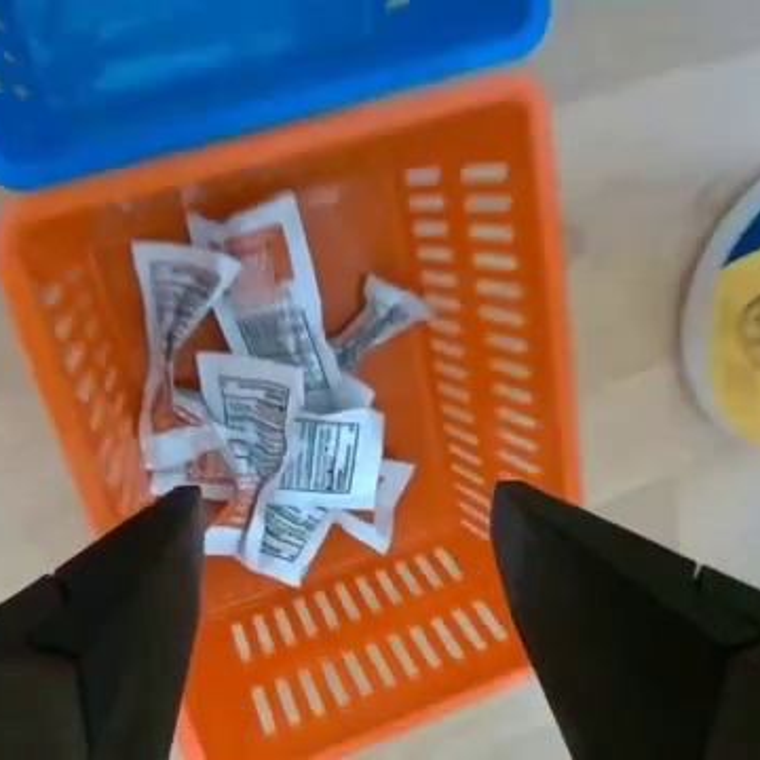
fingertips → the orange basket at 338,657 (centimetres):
10.6
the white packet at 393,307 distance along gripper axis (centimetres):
9.5
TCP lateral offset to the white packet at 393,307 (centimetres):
right by 2.2
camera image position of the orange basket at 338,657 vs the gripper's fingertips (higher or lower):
lower
